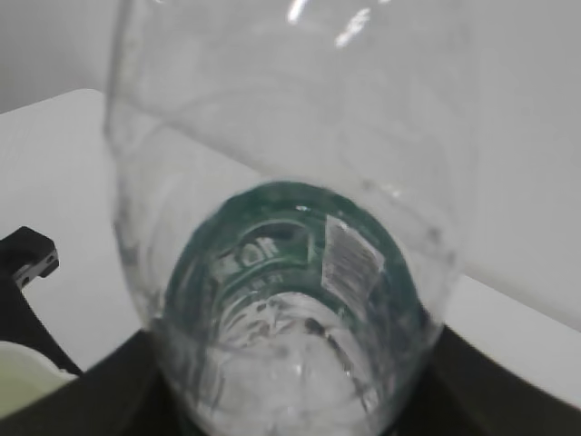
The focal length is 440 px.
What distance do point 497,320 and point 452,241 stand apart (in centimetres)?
9.2

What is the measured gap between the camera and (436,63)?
0.428 meters

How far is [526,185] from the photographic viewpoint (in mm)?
442

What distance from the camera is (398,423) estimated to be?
0.099m

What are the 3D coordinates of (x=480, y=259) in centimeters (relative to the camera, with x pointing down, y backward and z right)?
(6.6, -51.8, 21.8)

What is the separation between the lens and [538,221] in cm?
45.3

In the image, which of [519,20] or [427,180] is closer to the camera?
[519,20]

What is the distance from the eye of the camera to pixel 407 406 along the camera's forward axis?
0.093 metres

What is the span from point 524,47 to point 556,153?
10.1 centimetres

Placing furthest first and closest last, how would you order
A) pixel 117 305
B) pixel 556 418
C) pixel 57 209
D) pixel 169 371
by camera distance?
pixel 57 209 → pixel 117 305 → pixel 169 371 → pixel 556 418

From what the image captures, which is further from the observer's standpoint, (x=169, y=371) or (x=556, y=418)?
(x=169, y=371)

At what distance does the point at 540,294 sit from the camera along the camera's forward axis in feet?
1.622

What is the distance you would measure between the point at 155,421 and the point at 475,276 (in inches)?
20.49

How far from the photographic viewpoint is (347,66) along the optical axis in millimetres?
452

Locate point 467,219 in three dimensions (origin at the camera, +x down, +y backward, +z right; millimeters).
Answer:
(19, -491, 191)

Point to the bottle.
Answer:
[290,236]

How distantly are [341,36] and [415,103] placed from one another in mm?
99

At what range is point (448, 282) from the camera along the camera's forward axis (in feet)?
1.607
